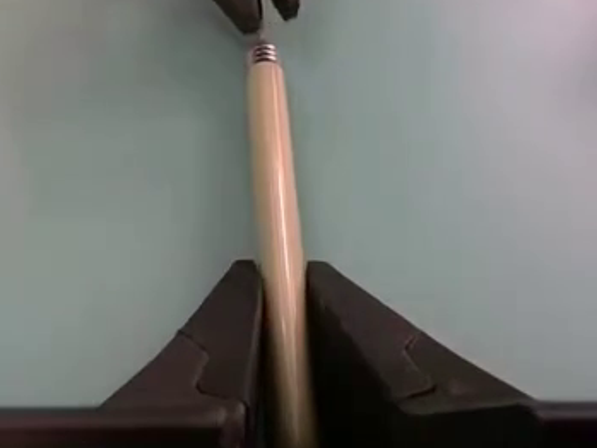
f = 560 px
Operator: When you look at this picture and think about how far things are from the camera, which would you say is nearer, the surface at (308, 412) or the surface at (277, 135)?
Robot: The surface at (308, 412) is closer.
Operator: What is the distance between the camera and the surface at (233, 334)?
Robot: I'd estimate 7.5 centimetres.
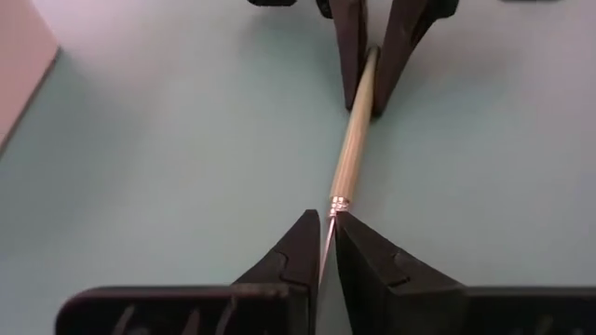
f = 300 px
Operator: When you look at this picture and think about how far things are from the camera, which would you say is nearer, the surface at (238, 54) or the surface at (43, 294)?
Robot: The surface at (43, 294) is closer.
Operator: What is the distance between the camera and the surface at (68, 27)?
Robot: I'd estimate 20.0 centimetres.
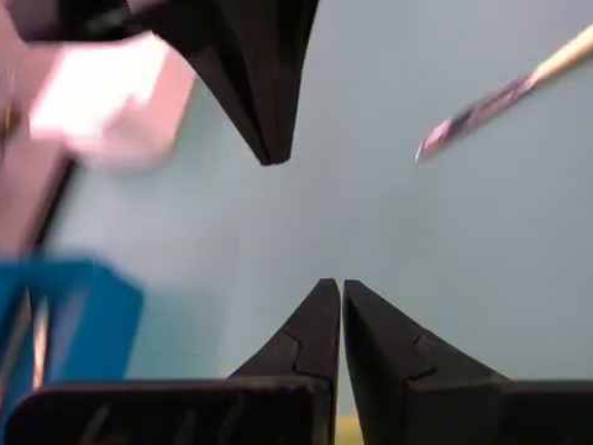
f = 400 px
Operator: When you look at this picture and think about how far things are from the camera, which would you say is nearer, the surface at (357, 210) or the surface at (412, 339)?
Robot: The surface at (412, 339) is closer.
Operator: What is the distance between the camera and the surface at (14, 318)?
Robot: I'd estimate 42.8 centimetres.
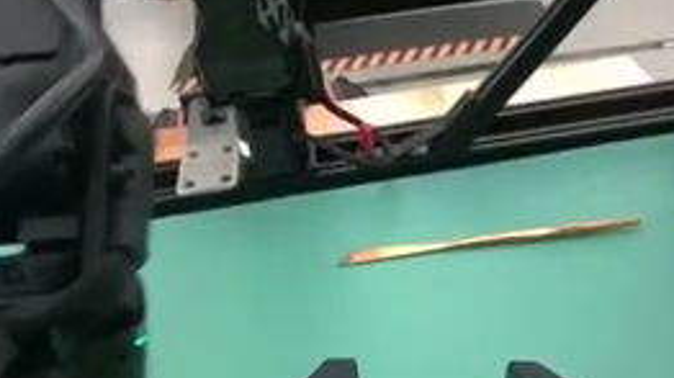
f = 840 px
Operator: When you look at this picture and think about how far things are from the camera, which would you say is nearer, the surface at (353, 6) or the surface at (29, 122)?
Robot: The surface at (29, 122) is closer.
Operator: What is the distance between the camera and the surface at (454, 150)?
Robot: I'd estimate 69.2 centimetres.
